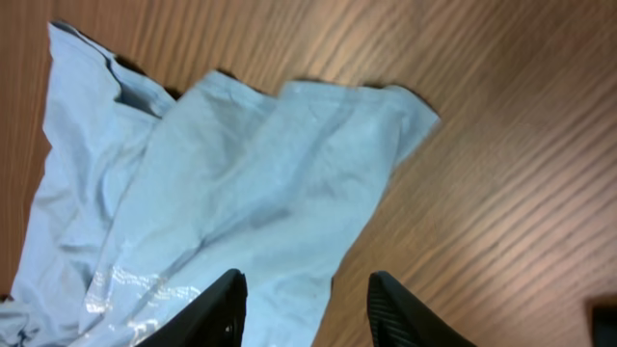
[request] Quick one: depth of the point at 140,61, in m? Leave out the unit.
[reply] 0.254
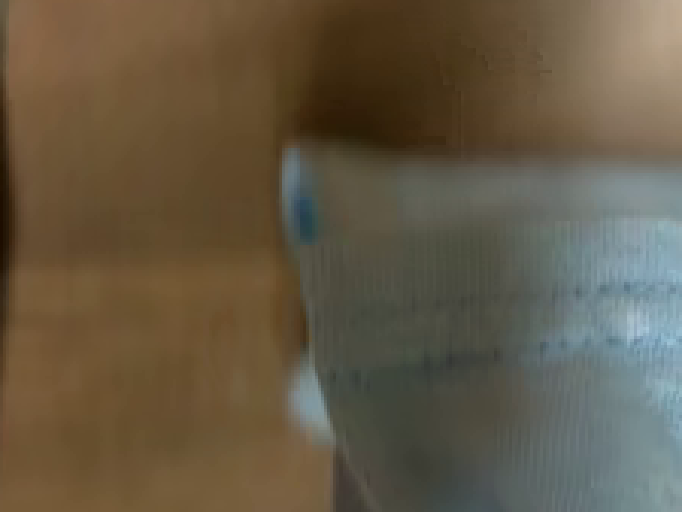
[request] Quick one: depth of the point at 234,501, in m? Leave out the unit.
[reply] 0.263
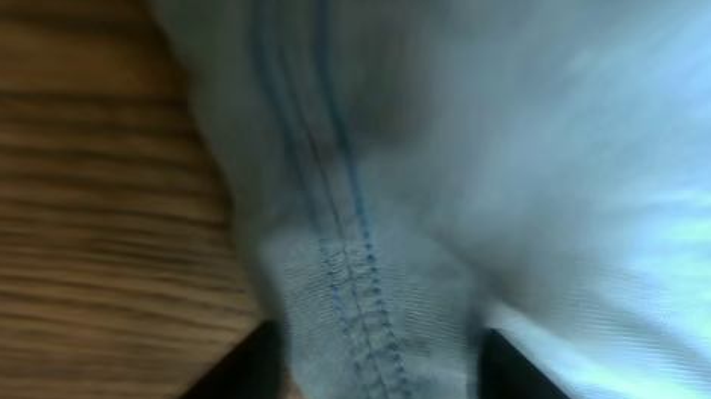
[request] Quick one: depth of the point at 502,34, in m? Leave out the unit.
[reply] 0.073
